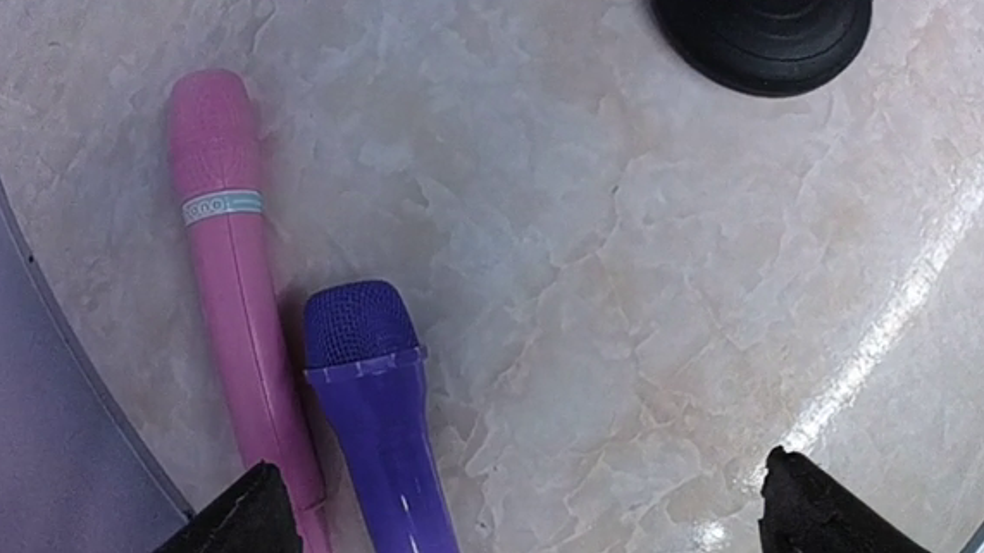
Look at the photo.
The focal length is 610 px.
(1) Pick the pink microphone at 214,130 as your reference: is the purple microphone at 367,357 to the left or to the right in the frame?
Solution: right
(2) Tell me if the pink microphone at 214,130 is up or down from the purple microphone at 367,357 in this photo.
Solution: up
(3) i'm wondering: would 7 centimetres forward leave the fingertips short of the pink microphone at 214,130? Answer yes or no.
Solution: yes
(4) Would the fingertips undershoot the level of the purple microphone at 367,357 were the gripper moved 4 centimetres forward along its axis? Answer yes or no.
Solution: yes
